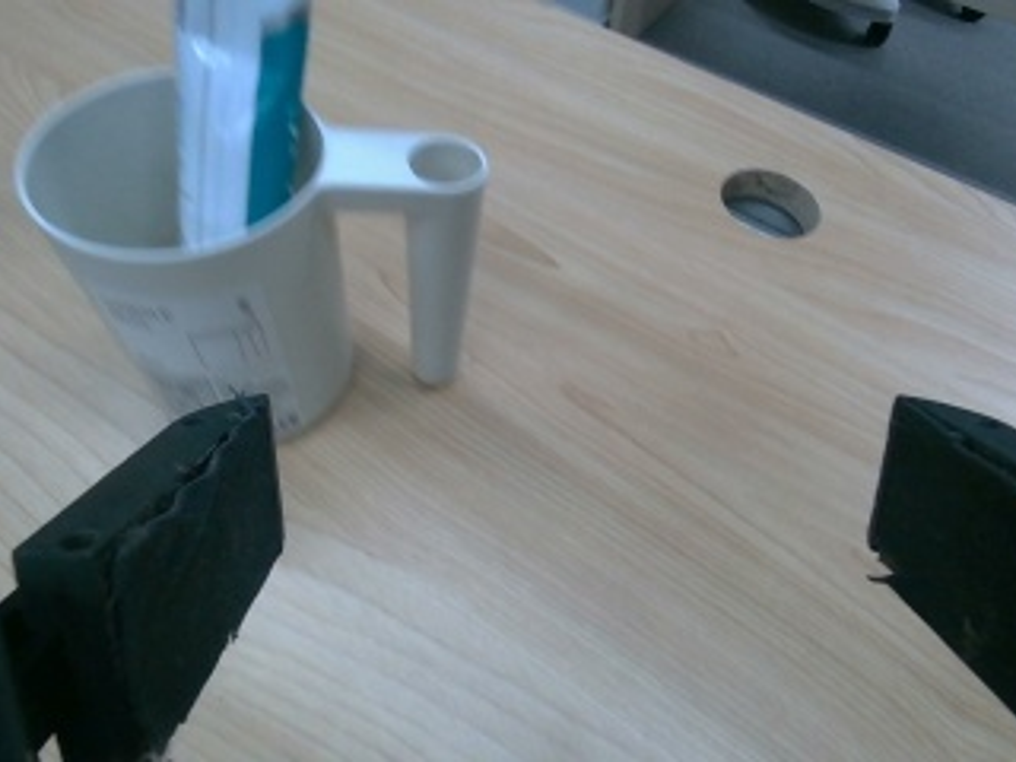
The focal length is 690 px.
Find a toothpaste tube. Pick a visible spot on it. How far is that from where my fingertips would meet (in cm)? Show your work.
Where the fingertips would meet: pixel (570, 420), depth ≈ 11.2 cm
Toothpaste tube: pixel (239, 36), depth ≈ 17.4 cm
Forward = object depth - fingertip depth = 17.4 - 11.2 = 6.2 cm
Right of the fingertips ≈ -7.9 cm
Down from the fingertips ≈ -9.4 cm
Straight-line distance = √(forward² + right² + down²) = √(6.2² + (-7.9)² + (-9.4)²) = 13.8 cm
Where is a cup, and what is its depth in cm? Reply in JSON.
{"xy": [223, 315], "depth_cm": 17.6}
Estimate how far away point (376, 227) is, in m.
0.302
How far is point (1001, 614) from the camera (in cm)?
7.1
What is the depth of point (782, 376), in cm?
27.8
